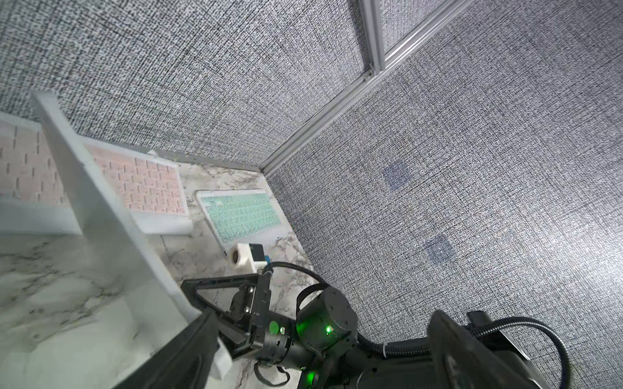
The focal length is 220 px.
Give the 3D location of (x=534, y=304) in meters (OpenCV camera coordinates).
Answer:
(0.547, 0.252, 0.549)

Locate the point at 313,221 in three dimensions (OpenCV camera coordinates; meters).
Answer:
(-0.017, 0.076, 0.740)

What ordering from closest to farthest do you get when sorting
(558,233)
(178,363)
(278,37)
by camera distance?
(178,363), (278,37), (558,233)

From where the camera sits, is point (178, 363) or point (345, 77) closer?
point (178, 363)

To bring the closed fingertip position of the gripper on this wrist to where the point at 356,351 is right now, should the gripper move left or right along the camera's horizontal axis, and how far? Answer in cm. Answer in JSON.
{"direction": "right", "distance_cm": 4.8}

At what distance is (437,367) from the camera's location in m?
0.085

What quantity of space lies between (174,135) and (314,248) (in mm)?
486

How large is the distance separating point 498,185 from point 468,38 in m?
0.375

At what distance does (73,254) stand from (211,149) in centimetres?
32.9

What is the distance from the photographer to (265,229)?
0.535 metres

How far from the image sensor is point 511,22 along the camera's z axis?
1.807 ft

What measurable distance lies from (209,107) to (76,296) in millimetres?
339

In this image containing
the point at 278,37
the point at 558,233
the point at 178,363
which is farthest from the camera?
the point at 558,233

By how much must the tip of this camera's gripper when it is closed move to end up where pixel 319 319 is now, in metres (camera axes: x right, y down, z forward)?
(0.002, 0.086, 0.166)

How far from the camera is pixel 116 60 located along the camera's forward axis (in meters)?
0.291

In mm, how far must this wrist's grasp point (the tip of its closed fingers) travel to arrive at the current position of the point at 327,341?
205

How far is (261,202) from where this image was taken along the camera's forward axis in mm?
580

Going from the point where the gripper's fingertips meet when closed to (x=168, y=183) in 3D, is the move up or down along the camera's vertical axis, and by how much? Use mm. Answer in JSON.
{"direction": "up", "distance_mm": 74}

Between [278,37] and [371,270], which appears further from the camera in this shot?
[371,270]

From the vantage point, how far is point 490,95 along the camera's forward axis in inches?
22.29

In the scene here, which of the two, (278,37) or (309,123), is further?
(309,123)

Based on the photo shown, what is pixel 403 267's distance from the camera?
650 mm

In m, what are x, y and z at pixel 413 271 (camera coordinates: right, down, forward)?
(0.280, 0.202, 0.640)

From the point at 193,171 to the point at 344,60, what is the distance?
0.447 metres

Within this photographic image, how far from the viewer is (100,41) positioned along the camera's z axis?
26.8cm

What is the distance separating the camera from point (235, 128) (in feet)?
1.716

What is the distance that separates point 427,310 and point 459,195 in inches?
12.67
